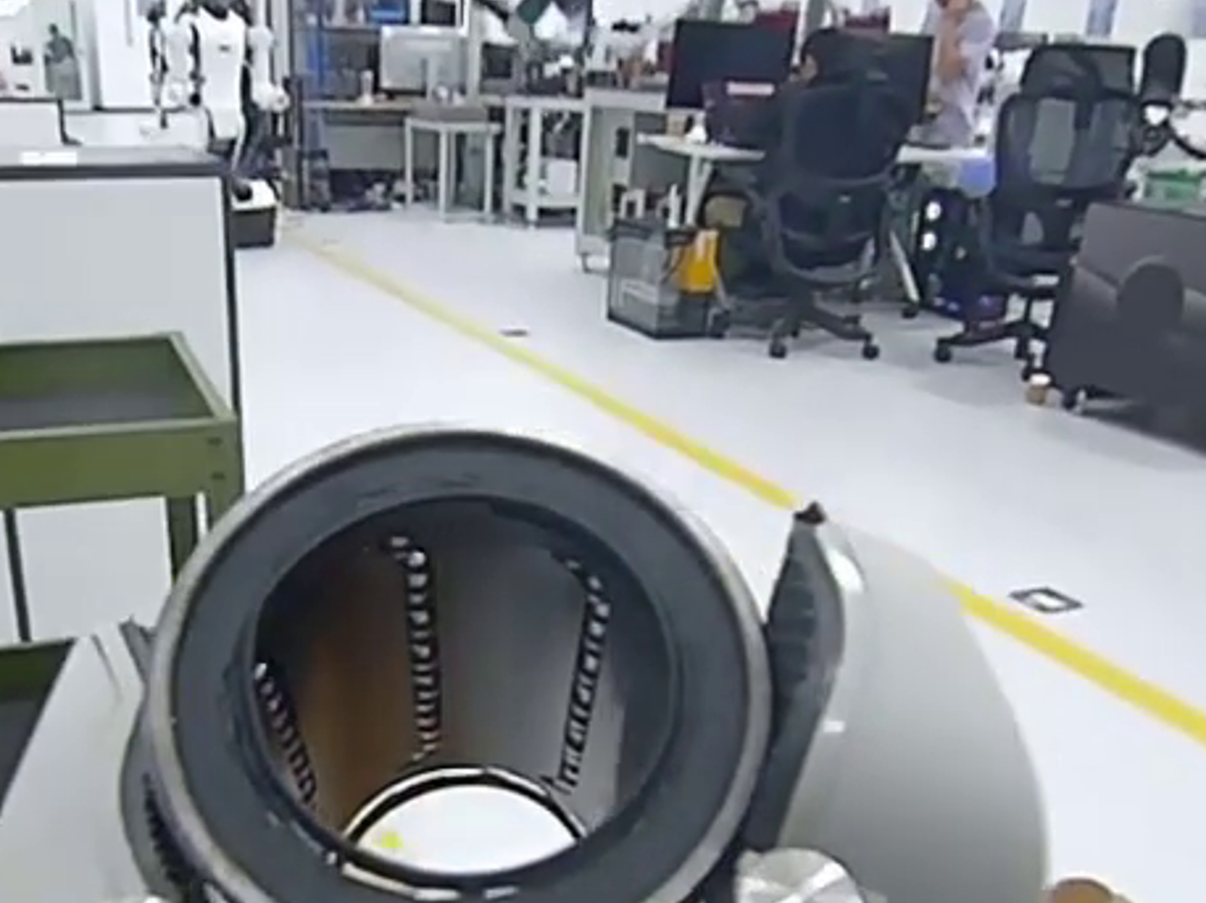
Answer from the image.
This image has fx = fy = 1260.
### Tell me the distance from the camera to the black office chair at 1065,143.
398.8 cm

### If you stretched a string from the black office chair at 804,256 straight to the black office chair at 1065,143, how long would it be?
89.3 cm

